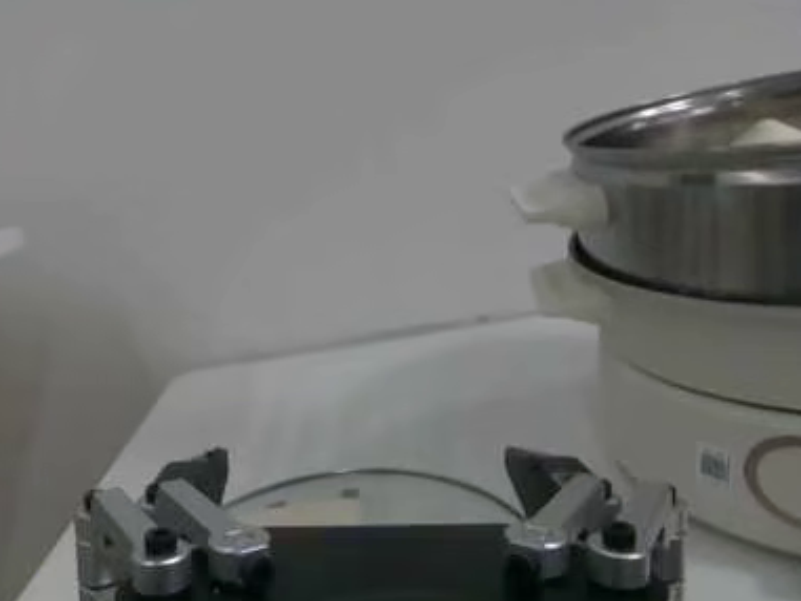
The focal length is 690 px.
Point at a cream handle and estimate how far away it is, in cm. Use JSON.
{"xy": [562, 202], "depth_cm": 39.2}
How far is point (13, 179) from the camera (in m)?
0.767
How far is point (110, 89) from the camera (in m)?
0.726
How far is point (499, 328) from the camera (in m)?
0.733
